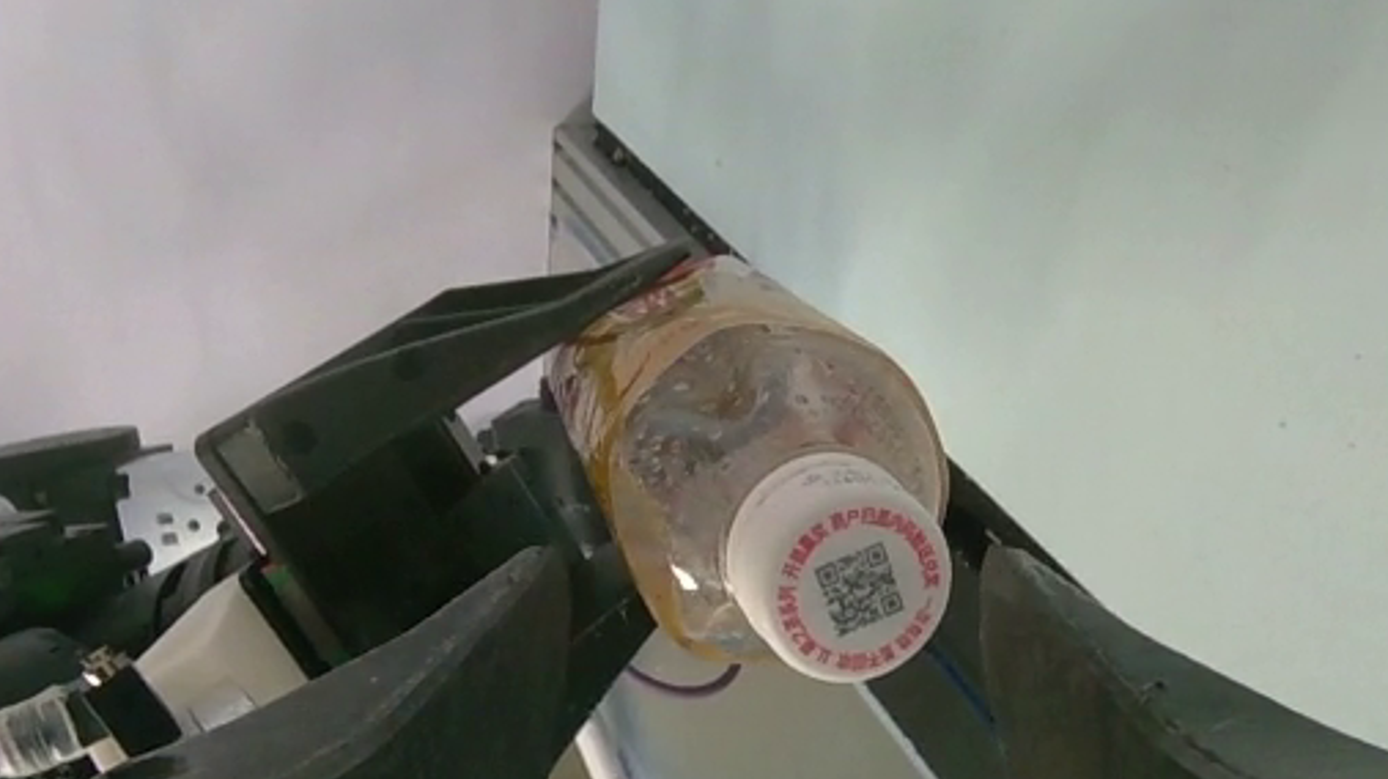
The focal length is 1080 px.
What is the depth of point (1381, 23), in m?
0.28
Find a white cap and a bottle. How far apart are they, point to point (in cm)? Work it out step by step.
White cap: at (835, 560), depth: about 15.1 cm
Bottle: at (761, 451), depth: about 17.5 cm
Difference in the image plane: about 1.9 cm
Depth difference = 17.5 - 15.1 = 2.4 cm
Distance = sqrt(difference in the image plane^2 + depth difference^2) = sqrt(1.9^2 + 2.4^2) = 3.1 cm
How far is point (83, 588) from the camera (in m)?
0.31
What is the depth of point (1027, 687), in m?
0.11
